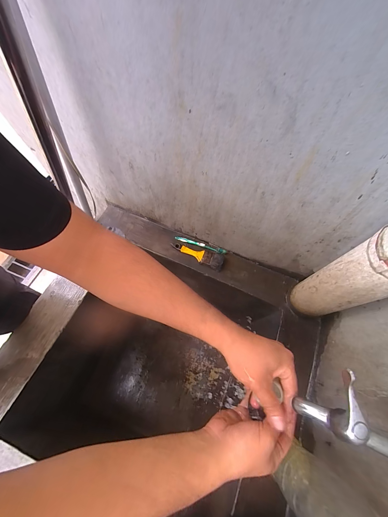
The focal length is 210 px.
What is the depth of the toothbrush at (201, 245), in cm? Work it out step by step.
Opposite edges: (174, 237), (226, 252)
True size parallel to the image plane ≈ 18.7 cm
Size in the image = √((226 − 174)² + (252 − 237)²) = 54 px
Distance = focal length × true size ÷ size in the image = 210 × 18.7 ÷ 54 = 72.7 cm
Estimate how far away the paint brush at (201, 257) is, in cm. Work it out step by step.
Opposite edges: (171, 245), (223, 263)
True size parallel to the image plane ≈ 18.8 cm
Size in the image = √((223 − 171)² + (263 − 245)²) = 55 px
Distance = focal length × true size ÷ size in the image = 210 × 18.8 ÷ 55 = 71.8 cm
